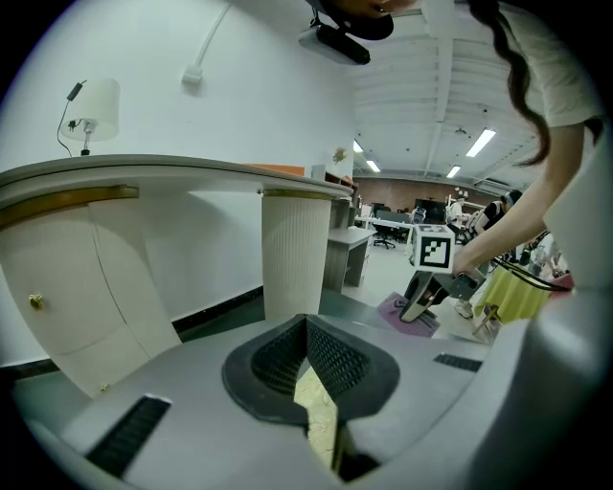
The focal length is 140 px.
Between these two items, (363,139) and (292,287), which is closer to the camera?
(292,287)

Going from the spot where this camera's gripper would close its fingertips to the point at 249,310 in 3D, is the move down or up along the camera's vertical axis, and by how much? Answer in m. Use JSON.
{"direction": "down", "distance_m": 0.393}

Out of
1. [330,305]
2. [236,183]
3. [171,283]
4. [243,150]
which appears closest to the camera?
[236,183]

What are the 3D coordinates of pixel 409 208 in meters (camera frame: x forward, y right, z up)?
(4.355, 3.703, 1.234)

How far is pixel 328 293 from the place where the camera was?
115.5 cm

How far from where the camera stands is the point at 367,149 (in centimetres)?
348.3

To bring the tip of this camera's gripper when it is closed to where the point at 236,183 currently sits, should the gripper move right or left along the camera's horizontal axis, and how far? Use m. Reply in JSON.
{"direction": "left", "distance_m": 0.167}

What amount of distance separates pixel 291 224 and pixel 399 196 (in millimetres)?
5503

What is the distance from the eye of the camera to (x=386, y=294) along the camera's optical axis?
1.637m

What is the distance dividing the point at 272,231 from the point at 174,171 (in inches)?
14.19

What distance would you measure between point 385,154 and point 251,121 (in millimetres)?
4320

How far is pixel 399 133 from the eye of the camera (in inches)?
90.69

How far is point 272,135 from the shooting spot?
804mm

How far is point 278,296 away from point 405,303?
18.33 inches

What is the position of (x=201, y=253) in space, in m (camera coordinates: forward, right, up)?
(0.665, -0.525, -0.050)

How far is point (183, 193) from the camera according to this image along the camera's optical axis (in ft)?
1.750

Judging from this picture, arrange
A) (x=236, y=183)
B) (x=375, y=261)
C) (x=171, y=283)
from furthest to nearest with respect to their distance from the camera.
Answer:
(x=375, y=261) → (x=171, y=283) → (x=236, y=183)

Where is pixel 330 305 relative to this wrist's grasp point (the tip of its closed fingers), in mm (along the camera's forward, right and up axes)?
(895, 194, -403)

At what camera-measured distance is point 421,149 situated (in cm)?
260.7

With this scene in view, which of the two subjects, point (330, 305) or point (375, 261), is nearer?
point (330, 305)

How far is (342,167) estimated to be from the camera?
5.197 feet

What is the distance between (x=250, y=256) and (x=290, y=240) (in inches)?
20.34

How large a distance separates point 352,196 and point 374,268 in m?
1.353

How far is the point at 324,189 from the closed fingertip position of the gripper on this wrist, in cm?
40.2

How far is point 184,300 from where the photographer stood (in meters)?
0.623

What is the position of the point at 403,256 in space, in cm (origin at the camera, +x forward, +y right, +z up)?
(304.9, 237.9, -29.9)

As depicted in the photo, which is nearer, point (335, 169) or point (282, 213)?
point (282, 213)
